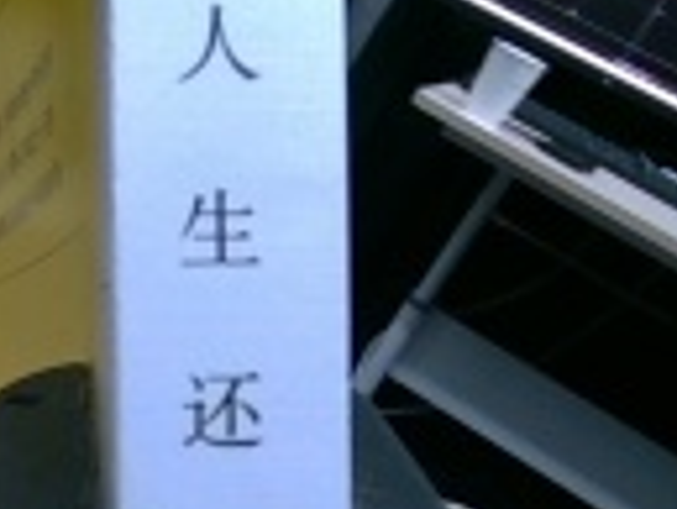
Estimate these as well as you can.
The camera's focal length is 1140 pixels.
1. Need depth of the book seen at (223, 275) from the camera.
0.07 m
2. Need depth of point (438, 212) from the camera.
2.03 m
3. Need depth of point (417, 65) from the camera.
2.03 m
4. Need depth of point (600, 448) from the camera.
2.01 m
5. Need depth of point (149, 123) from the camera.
0.07 m
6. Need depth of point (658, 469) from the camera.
1.99 m
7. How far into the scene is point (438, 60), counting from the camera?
2.03 m
